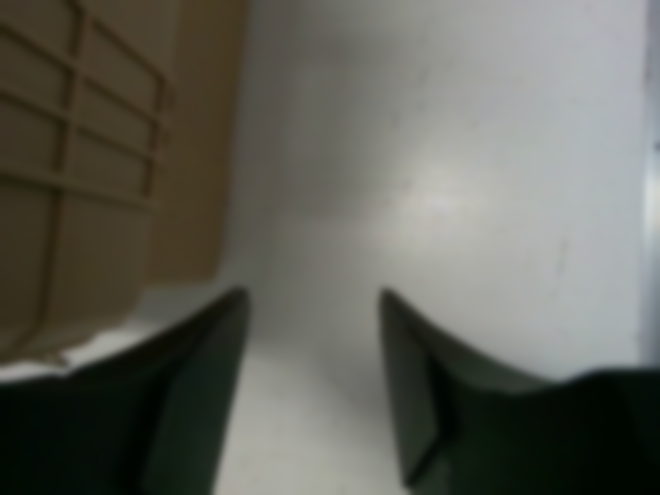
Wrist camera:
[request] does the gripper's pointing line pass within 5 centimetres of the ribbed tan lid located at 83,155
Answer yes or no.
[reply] No.
